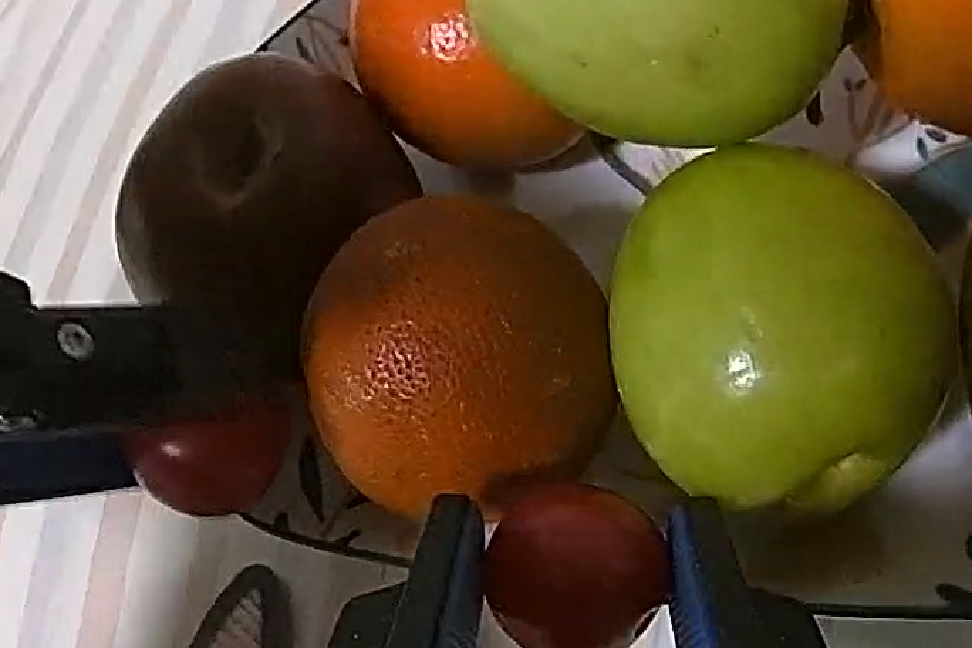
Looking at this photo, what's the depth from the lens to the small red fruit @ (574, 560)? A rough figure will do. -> ~11 centimeters.
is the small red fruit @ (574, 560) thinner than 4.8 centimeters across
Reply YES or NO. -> YES.
